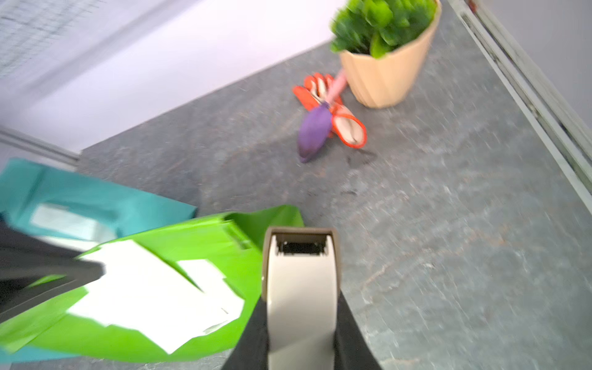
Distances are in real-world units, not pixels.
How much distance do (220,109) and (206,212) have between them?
0.821 feet

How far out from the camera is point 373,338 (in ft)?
0.895

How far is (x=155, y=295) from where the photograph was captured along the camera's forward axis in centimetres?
18.9

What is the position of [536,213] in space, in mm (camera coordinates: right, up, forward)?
(303, -40, 262)

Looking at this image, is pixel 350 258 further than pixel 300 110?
No

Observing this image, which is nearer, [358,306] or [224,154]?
[358,306]

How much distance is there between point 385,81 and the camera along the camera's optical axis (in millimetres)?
310

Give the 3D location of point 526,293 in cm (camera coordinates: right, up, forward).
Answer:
(26.6, -12.4, 24.1)

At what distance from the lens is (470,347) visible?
0.790 ft

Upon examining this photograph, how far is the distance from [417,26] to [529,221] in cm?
26.8

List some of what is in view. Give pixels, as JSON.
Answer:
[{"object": "beige stapler", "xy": [301, 272]}]

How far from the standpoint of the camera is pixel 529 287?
0.241m

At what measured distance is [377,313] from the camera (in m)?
0.280

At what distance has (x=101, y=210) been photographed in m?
0.320

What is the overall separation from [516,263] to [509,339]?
0.080 meters

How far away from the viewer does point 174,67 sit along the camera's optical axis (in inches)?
18.93

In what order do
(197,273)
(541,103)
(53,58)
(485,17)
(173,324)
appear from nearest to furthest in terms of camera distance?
1. (197,273)
2. (173,324)
3. (541,103)
4. (485,17)
5. (53,58)

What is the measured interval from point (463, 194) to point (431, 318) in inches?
6.41
